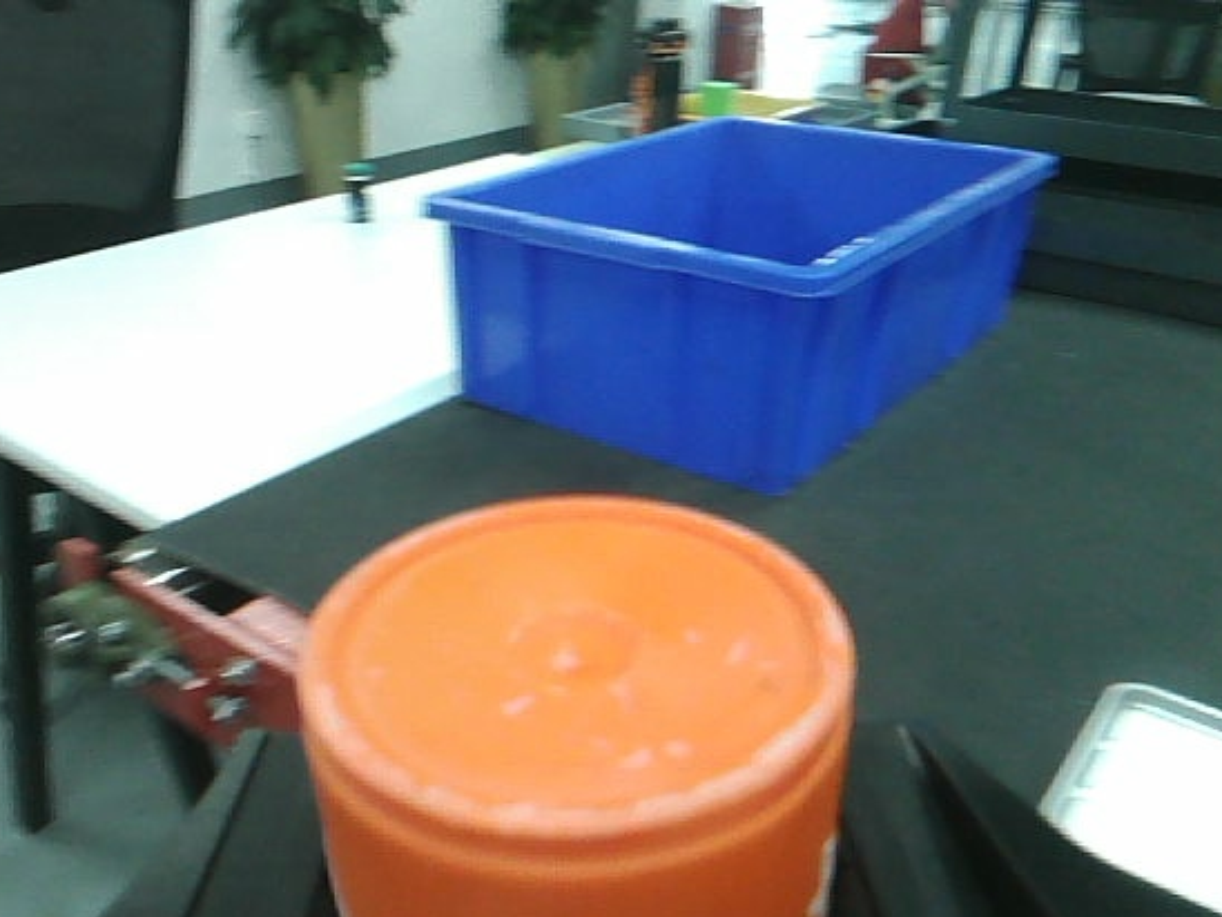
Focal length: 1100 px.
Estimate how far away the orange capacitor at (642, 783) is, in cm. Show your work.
Actual span ≈ 4.1 cm
Opposite edges: (315, 783), (844, 783)
Span in the image = 844 − 315 = 529 px
Depth = focal length × actual span ÷ span in the image = 1100 × 4.1 ÷ 529 = 8.5 cm
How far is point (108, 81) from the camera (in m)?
1.782
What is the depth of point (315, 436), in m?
0.943
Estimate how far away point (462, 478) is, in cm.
84.1
